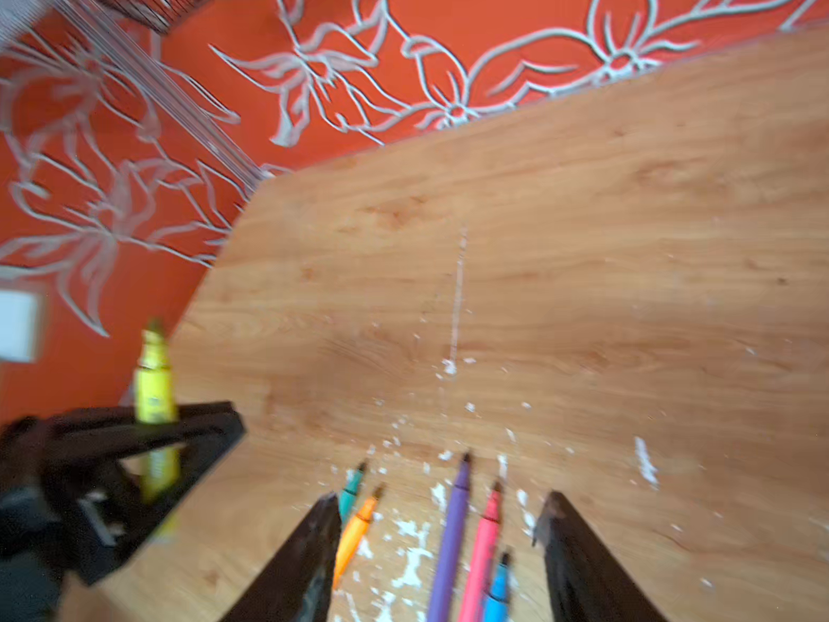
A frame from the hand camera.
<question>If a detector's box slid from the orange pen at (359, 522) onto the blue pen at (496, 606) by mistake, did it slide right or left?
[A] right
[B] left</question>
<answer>[A]</answer>
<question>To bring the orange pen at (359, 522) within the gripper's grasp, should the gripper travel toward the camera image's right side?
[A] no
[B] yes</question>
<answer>[A]</answer>
